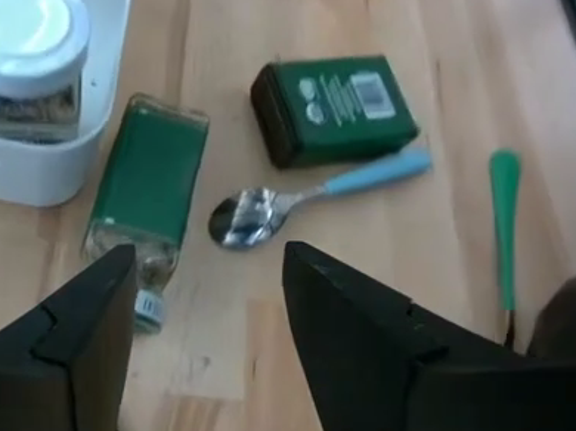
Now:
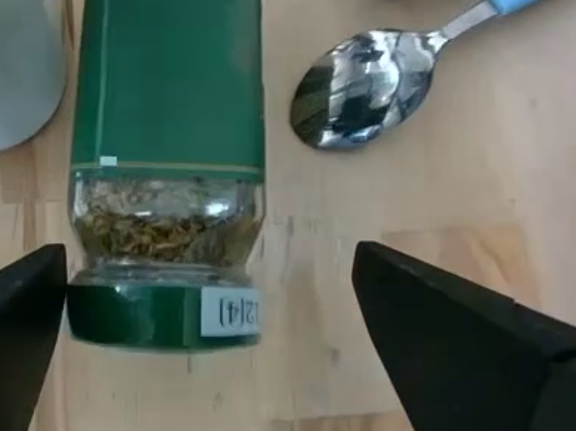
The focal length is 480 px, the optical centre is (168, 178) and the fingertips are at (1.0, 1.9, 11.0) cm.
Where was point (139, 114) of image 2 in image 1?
[128, 202]
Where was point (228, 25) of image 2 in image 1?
[182, 171]
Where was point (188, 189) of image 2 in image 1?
[143, 244]
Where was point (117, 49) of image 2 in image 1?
[126, 170]
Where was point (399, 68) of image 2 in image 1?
[273, 210]
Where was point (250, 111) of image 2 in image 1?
[182, 214]
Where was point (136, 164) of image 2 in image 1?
[122, 225]
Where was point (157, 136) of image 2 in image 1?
[135, 214]
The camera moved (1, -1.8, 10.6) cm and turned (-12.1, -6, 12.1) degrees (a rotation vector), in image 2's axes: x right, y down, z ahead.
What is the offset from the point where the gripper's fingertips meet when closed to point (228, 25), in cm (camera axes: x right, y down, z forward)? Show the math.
Same point in image 1: (182, 171)
Lens distortion: small
Without the rotation = (182, 171) rotated by (12.1, 6, -12.1) degrees = (221, 60)
Shift in y = 60 - 25 = 35 px
Pixels from centre = 60 - 178 = -118 px
Depth = (focal length * move down - pixels from centre * move ahead) / shift = (480 * (-1.8) - (-118) * 10.6) / 35 = (-864 - (-1250.8)) / 35 = 386.8 / 35 = 11.1 cm
Right of the camera = (x - centre x) * depth / focal length = (228 - 168) * 11.1 / 480 = 1.4 cm
Down from the camera = (y - centre y) * depth / focal length = (25 - 178) * 11.1 / 480 = -3.5 cm
From the fingertips = (right, down, depth) - fingertips = (1.4, -3.5, 11.1) - (1.0, 1.9, 11.0) = (0.4, -5.4, 0.1) cm
Is that point where the fingertips would close? no
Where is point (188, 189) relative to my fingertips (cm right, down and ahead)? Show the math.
Same point in image 1: (143, 244)
Lens distortion: small
Without the rotation = (143, 244) rotated by (12.1, 6, -12.1) degrees = (197, 141)
Shift in y = 141 - 189 = -48 px
Pixels from centre = 141 - 178 = -37 px
Depth = (focal length * move down - pixels from centre * move ahead) / shift = (480 * (-1.8) - (-37) * 10.6) / (-48) = (-864 - (-392.2)) / (-48) = -471.8 / (-48) = 9.8 cm
Right of the camera = (x - centre x) * depth / focal length = (188 - 168) * 9.8 / 480 = 0.4 cm
Down from the camera = (y - centre y) * depth / focal length = (189 - 178) * 9.8 / 480 = 0.2 cm
From the fingertips = (right, down, depth) - fingertips = (0.4, 0.2, 9.8) - (1.0, 1.9, 11.0) = (-0.6, -1.7, -1.2) cm
Is that point where the fingertips would close? no
